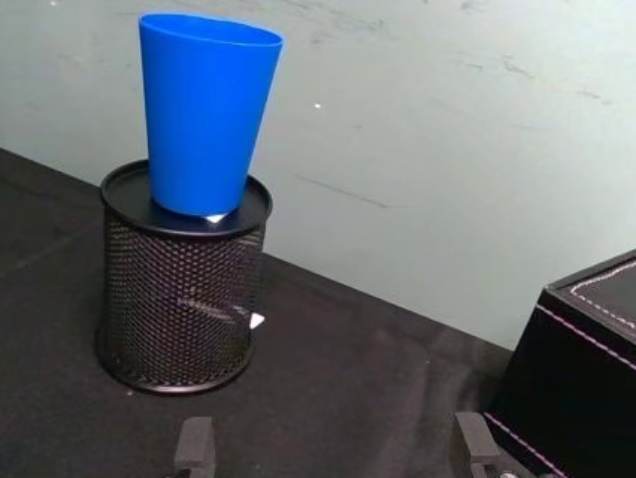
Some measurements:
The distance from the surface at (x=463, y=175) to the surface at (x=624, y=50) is 183 mm.
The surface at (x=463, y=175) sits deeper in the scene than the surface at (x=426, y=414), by 301 mm.
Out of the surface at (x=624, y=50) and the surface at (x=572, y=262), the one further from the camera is the surface at (x=572, y=262).
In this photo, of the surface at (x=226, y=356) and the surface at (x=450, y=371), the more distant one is the surface at (x=450, y=371).
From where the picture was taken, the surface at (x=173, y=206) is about 269 mm away.
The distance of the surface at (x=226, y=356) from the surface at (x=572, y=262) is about 440 mm.
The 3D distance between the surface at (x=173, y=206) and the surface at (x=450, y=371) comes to 199 mm.
